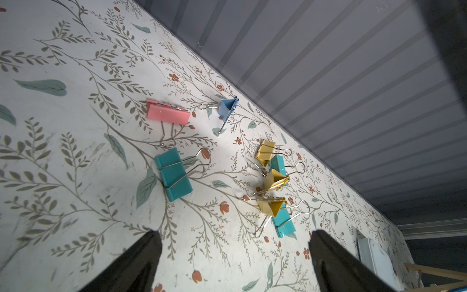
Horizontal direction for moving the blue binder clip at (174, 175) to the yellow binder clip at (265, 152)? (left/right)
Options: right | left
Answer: right
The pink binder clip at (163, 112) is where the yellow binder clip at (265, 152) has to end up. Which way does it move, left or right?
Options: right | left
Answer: left
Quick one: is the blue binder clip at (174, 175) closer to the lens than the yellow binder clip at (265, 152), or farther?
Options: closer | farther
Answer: closer
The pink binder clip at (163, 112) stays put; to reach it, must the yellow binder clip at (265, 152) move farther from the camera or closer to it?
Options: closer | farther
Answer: closer
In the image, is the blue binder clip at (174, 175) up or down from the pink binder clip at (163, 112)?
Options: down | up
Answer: down
